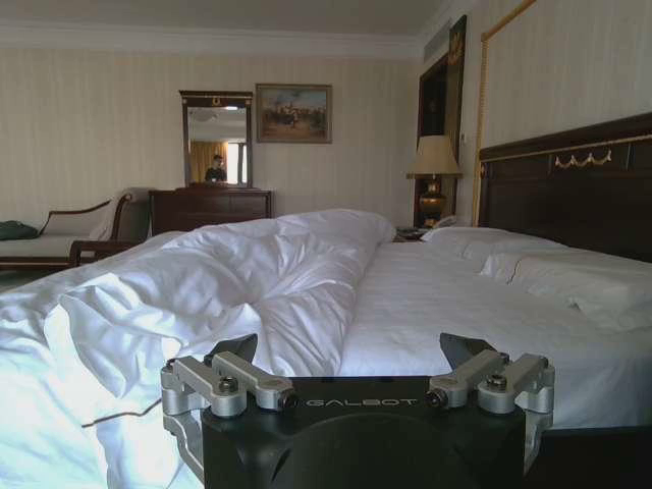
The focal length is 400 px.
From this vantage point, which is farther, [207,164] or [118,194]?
[207,164]

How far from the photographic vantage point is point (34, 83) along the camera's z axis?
3.956 metres

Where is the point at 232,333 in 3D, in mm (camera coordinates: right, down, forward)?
(-166, 145, 700)

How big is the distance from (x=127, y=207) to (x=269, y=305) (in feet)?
10.446

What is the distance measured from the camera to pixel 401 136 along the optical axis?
14.102 ft

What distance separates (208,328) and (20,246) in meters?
3.810

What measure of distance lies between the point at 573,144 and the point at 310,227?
1332mm

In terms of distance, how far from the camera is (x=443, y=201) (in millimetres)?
3079

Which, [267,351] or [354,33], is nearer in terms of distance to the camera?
[267,351]

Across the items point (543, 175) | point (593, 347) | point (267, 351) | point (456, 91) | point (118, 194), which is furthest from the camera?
point (118, 194)

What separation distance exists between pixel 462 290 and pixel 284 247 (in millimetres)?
655

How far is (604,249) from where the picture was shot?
1623 millimetres

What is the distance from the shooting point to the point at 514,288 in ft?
4.556

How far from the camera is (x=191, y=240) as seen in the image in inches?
32.10

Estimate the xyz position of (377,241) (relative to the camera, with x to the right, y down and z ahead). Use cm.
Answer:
(24.8, -4.2, 200.7)

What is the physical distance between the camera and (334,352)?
2.719ft

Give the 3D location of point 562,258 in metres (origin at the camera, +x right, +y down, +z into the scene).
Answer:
(0.814, 0.027, 1.383)

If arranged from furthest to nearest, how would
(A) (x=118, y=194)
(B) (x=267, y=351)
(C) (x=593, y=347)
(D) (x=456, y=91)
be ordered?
(A) (x=118, y=194) → (D) (x=456, y=91) → (C) (x=593, y=347) → (B) (x=267, y=351)

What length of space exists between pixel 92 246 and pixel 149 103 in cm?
227.7

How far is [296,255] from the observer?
109.3 centimetres

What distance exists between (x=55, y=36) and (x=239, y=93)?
1872 mm

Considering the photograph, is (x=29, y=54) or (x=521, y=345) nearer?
(x=521, y=345)

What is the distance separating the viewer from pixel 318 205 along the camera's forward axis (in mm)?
4334
